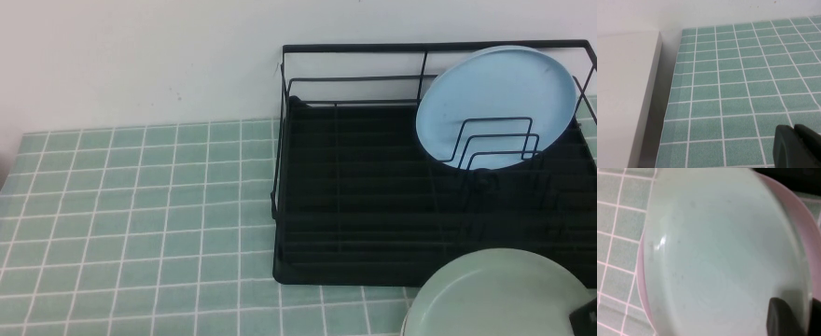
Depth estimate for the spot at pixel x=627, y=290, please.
about 0.314 m
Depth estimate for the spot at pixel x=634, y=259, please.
about 0.307 m
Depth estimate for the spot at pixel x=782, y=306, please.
about 0.099 m
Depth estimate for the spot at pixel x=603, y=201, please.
about 0.329 m
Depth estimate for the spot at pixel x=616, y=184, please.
about 0.319 m
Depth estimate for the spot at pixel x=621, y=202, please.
about 0.317 m
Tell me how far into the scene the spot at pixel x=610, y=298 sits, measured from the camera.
about 0.325 m
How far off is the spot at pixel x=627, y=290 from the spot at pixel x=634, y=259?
about 0.049 m
